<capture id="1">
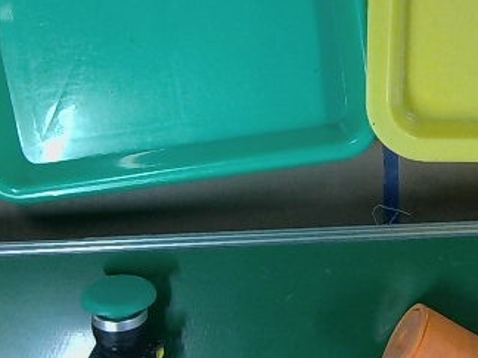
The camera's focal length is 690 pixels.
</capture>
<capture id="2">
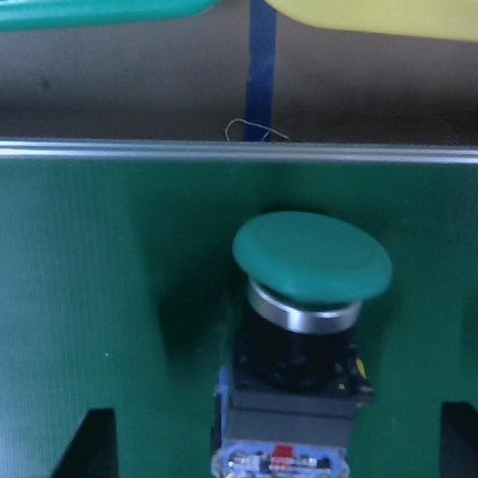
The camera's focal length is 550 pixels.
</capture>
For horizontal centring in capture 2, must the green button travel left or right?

left

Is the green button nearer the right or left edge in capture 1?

left

